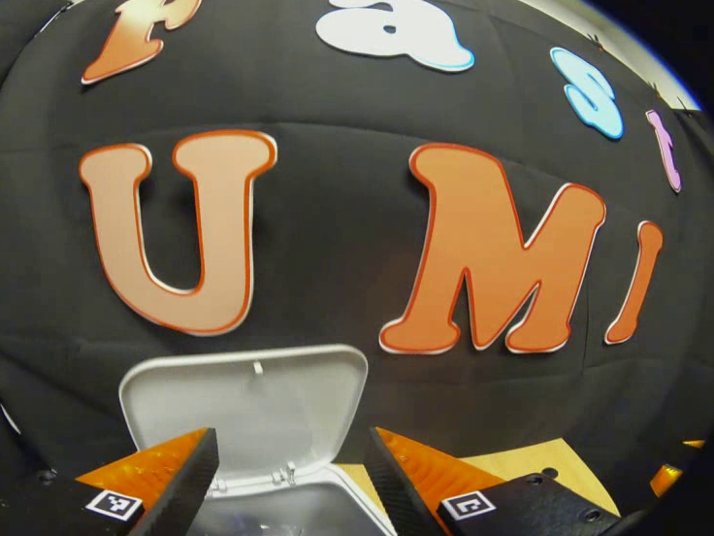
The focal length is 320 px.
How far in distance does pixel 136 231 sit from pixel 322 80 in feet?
1.121

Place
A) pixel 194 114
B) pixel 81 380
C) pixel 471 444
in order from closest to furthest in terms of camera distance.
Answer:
pixel 194 114 < pixel 81 380 < pixel 471 444

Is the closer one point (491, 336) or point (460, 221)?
point (460, 221)

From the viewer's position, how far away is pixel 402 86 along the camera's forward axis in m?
0.339

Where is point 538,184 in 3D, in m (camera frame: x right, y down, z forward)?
(0.268, -0.136, 0.379)

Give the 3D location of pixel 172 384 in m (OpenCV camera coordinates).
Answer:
(-0.122, 0.090, 0.170)

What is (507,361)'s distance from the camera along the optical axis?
18.31 inches

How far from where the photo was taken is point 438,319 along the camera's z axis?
1.370 ft

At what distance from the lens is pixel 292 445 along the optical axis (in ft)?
0.826

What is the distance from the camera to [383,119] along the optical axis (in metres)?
0.344

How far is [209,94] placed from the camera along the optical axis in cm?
31.7

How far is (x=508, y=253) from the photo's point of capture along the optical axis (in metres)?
0.395

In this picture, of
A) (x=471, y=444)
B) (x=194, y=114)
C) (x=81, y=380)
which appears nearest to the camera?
(x=194, y=114)

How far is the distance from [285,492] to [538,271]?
46.8 centimetres

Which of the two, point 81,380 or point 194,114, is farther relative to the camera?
point 81,380

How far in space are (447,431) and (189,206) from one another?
618 mm

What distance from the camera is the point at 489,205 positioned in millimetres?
372

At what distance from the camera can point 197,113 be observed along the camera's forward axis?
32.0 cm

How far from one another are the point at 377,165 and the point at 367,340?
10.20 inches

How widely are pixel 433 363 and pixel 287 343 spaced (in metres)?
0.222

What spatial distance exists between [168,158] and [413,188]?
313 mm

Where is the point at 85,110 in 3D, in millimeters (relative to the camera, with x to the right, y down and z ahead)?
(-402, -308, 290)
